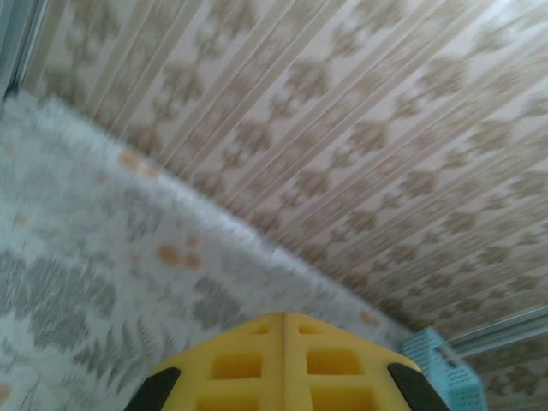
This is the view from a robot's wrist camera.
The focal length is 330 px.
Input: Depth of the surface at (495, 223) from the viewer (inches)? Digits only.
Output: 26.1
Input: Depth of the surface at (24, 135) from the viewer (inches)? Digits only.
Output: 18.3
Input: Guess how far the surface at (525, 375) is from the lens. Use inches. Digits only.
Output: 32.0
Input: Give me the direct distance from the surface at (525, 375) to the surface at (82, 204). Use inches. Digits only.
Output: 40.8
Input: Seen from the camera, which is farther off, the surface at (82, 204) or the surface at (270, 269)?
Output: surface at (270, 269)
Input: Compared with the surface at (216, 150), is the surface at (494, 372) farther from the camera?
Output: Yes.
